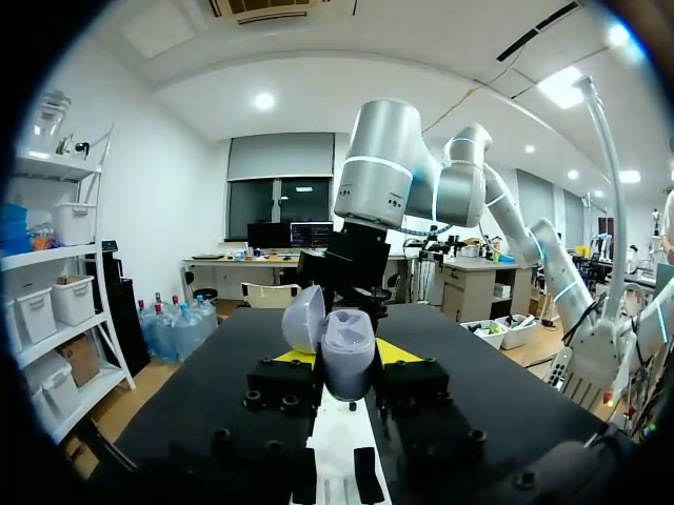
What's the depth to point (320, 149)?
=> about 293.0 centimeters
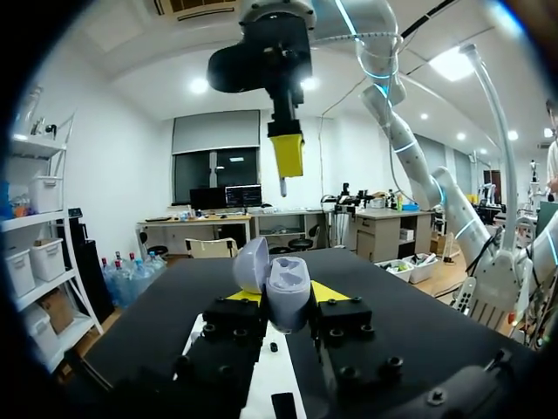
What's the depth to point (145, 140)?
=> about 205.5 centimeters
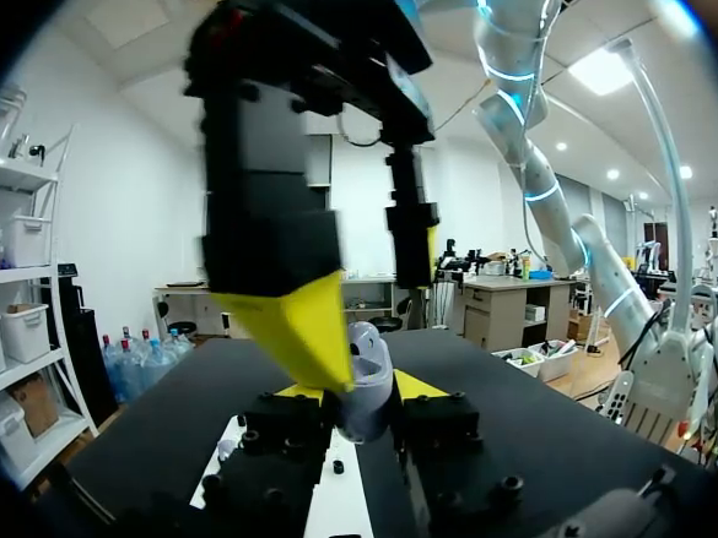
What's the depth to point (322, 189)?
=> about 297.8 centimeters
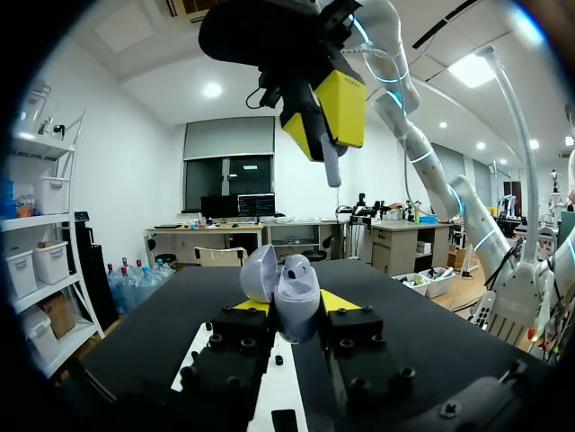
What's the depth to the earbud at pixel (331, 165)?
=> about 9.2 centimeters
